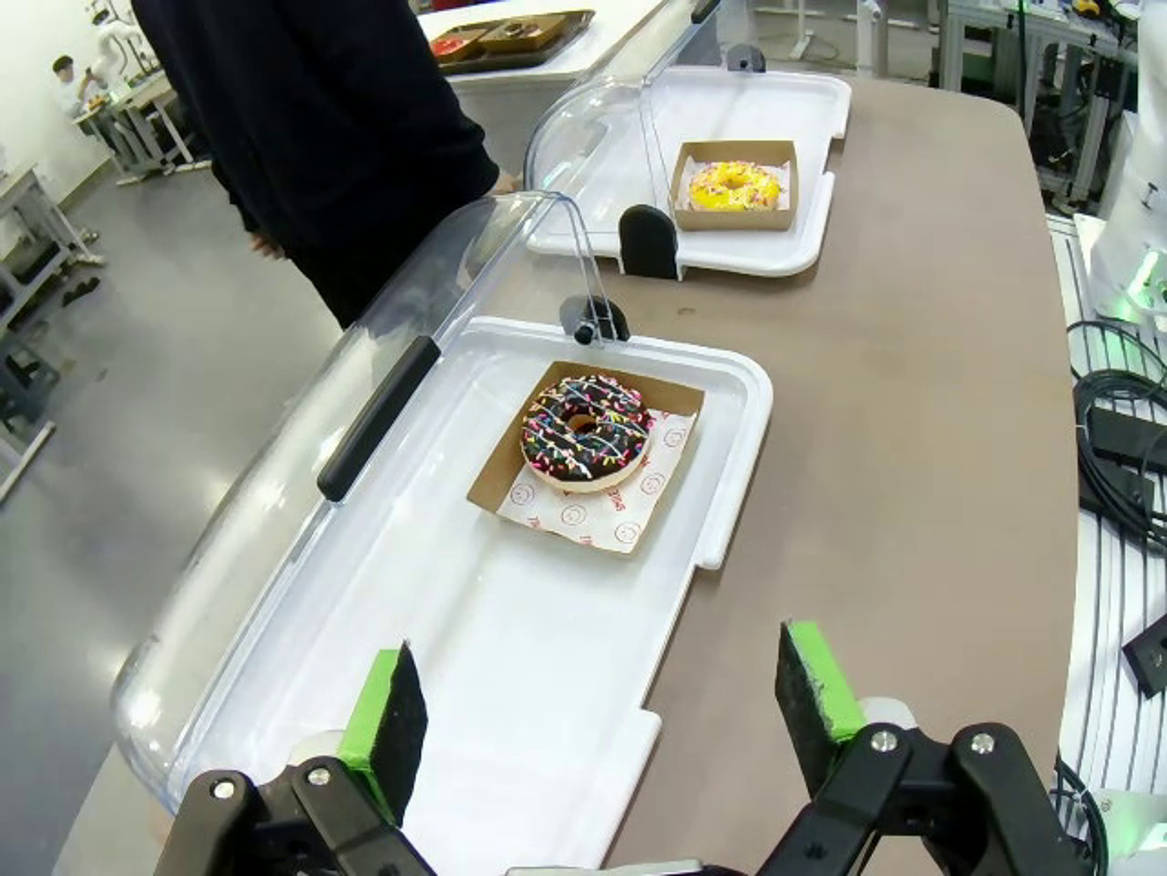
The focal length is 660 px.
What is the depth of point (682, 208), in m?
0.636
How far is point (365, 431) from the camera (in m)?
0.291
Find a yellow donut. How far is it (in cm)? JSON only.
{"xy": [726, 187], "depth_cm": 63.9}
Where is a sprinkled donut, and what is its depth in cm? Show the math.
Position in the image: (586, 427)
Edges: (557, 486), (614, 380)
Size in the image = √((614 − 557)² + (486 − 380)²) = 120 px
True size ≈ 9.0 cm
Depth = focal length × true size / size in the image = 660 × 9.0 / 120 = 49.5 cm
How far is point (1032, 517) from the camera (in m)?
0.398
